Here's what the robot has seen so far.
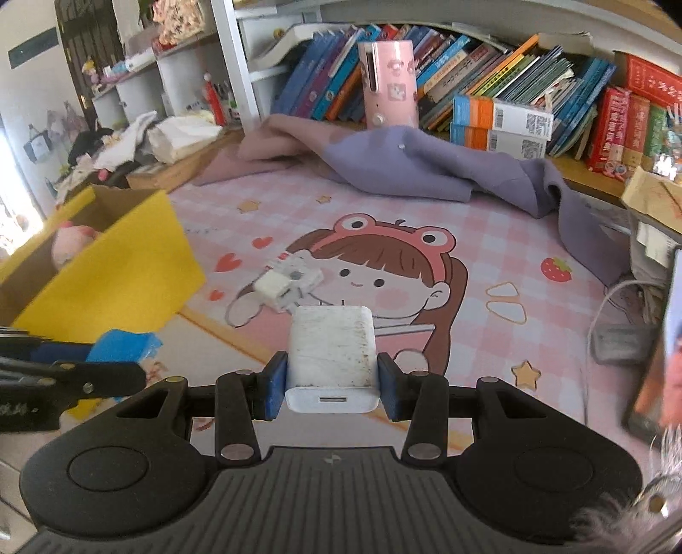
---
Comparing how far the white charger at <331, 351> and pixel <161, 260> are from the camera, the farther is pixel <161, 260>.
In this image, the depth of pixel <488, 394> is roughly 0.078 m.
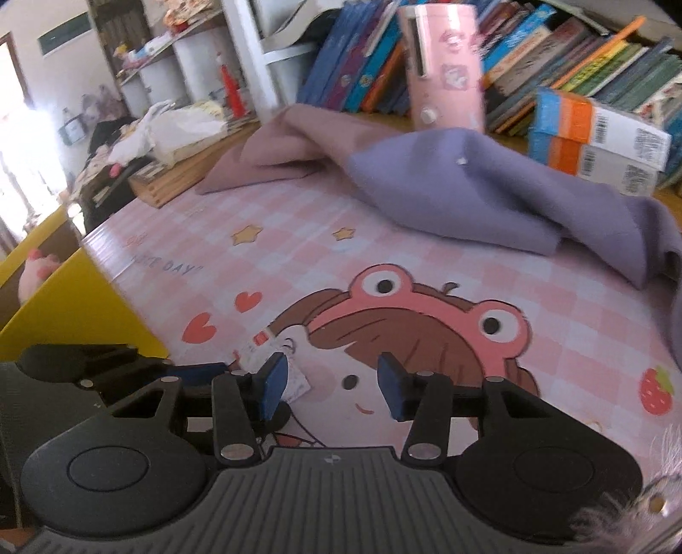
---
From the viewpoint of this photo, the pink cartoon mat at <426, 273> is 0.244 m away.
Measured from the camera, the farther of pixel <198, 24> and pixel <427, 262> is pixel <198, 24>.
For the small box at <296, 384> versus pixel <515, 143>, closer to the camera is the small box at <296, 384>.
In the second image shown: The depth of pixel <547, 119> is 0.216 m.
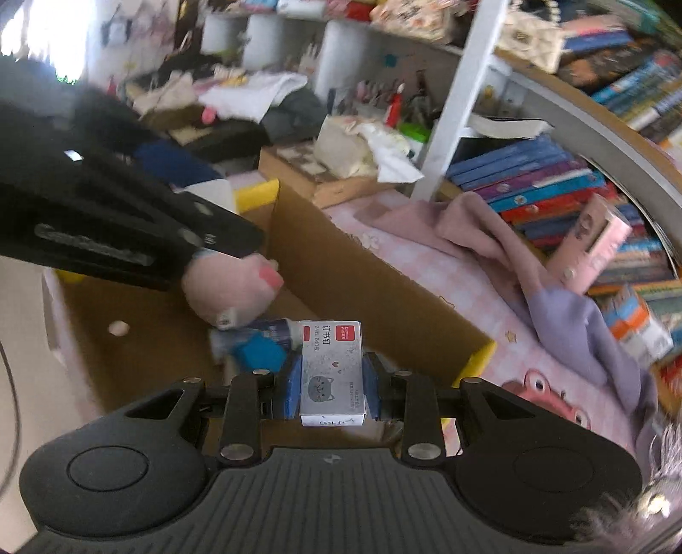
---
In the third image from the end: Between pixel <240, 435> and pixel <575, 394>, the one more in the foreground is pixel <240, 435>.
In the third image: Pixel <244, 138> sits 0.599 m from the camera.
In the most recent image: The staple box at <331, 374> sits 0.128 m from the camera.
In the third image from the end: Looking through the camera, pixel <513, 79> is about 0.339 m away.
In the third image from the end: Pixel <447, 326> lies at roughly 0.250 m from the camera.
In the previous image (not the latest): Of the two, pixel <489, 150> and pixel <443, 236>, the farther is pixel <443, 236>.
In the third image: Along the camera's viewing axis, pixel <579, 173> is 0.388 m out.
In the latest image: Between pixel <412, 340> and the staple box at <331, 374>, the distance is 0.135 m.
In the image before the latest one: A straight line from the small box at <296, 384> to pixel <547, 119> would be 0.314 m long.
